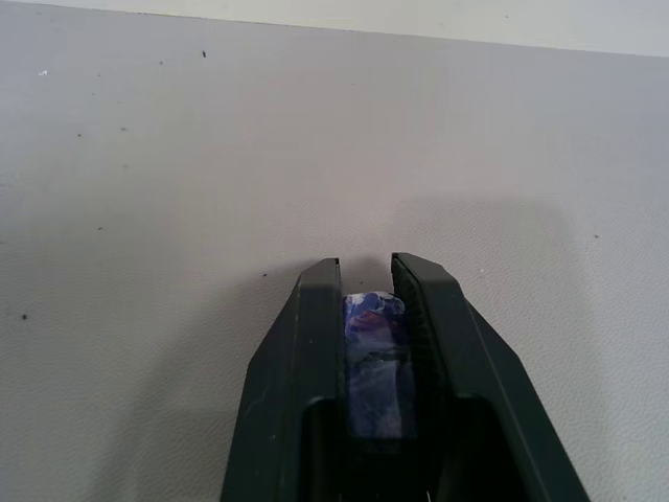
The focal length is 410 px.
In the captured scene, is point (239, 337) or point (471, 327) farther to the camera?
point (239, 337)

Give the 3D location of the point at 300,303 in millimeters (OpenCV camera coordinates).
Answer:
(-5, 9, 73)

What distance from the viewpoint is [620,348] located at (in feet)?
0.314

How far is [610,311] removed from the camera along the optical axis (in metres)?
0.102

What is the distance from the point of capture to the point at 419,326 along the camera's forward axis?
71 millimetres

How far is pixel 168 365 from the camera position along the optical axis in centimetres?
8.8

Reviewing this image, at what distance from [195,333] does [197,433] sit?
0.071ft

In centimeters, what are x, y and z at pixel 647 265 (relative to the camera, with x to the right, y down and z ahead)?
(8.7, 0.4, 11.1)

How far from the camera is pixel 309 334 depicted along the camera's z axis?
0.066 m

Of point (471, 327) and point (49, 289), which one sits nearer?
point (471, 327)

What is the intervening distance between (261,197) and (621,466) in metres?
0.103

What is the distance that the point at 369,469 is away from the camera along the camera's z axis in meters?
0.066

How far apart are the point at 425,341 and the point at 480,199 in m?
0.067

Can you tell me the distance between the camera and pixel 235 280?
0.332 feet

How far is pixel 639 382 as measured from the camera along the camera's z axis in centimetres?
9.1

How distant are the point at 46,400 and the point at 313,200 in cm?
7.7

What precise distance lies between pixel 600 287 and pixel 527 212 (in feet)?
0.090

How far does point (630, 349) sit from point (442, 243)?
0.164 feet

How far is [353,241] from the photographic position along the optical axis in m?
0.110

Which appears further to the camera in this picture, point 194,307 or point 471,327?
point 194,307

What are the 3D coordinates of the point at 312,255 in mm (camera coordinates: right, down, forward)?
(-4, 1, 106)
